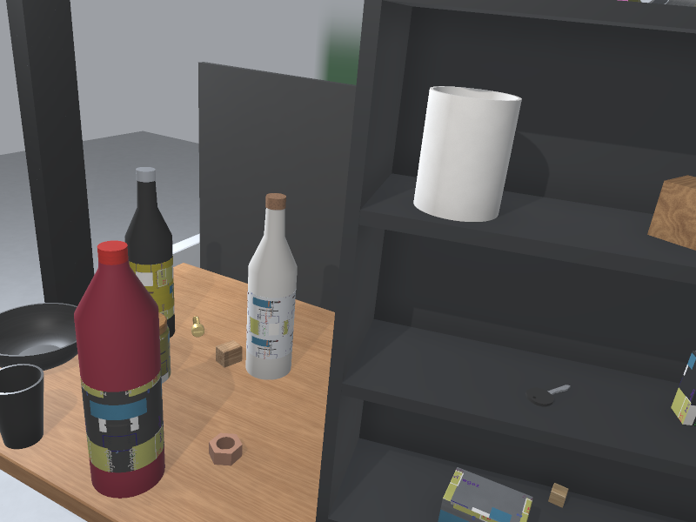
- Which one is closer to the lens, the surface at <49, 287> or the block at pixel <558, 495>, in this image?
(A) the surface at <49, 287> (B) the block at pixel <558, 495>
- B
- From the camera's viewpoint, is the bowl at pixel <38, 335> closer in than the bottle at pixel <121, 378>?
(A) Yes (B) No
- B
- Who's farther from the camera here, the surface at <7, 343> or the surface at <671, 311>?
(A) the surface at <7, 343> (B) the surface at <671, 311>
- A
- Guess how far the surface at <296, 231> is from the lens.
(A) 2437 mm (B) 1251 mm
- B
